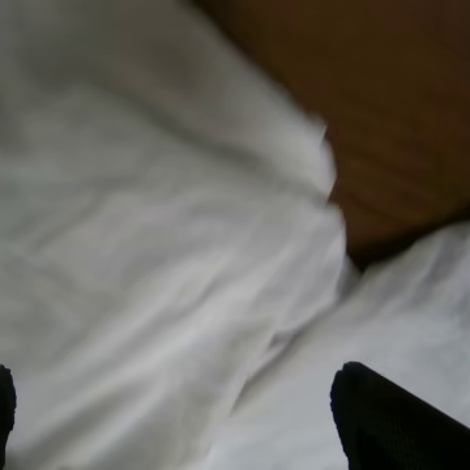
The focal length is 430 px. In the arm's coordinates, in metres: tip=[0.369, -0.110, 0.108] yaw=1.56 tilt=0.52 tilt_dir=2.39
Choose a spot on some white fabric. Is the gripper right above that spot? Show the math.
White fabric: pixel (461, 319)
Going straight down, the gripper lands at: (85, 285)
Error right in the picture ≈ 0.243 m
Error up in the picture ≈ -0.034 m
Picture right, in the arm's axes = (cos(yaw), sin(yaw)) = (cos(1.56), sin(1.56)) = (0.011, 1.000)
Picture up, in the arm's axes = (-sin(yaw), cos(yaw)) = (-1.000, 0.011)
Move = error right × picture right + error up × picture up = 0.243 × (0.011, 1.000) + (-0.034) × (-1.000, 0.011) = (0.037, 0.243) m
Goal = tip + move = (0.369, -0.110) + (0.037, 0.243) = (0.406, 0.133) m
Length of the move = √(0.037² + 0.243²) = 0.246 m
Lined up (within 0.02 m)? 0.246 ≥ 0.02, so no
